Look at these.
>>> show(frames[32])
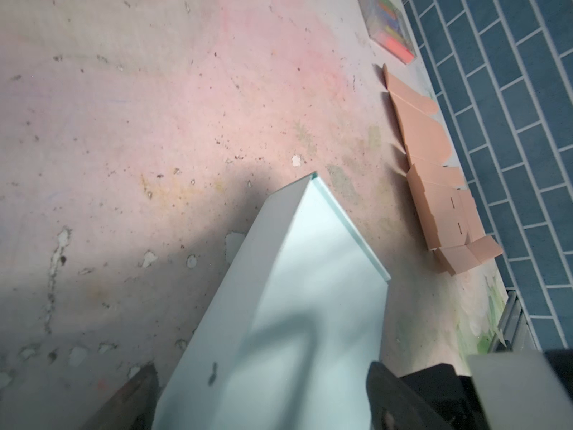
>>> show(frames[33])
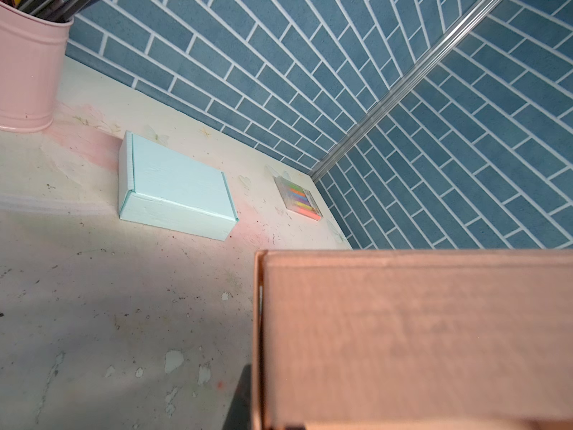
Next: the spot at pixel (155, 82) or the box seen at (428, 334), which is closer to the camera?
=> It's the box seen at (428, 334).
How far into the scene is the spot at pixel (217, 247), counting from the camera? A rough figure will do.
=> 35 cm or so.
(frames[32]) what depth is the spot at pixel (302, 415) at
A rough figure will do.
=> I'd estimate 10 cm.
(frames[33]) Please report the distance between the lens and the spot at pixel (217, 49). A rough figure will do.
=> Maybe 51 cm.
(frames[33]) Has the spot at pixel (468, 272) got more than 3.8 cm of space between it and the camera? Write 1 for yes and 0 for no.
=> 1
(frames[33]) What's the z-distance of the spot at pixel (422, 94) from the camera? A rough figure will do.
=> Estimated at 80 cm.
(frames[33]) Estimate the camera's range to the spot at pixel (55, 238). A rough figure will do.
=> Its depth is about 21 cm.
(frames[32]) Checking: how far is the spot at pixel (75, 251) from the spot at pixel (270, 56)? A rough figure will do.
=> The distance is about 22 cm.
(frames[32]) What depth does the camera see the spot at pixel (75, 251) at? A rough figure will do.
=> That's 10 cm.
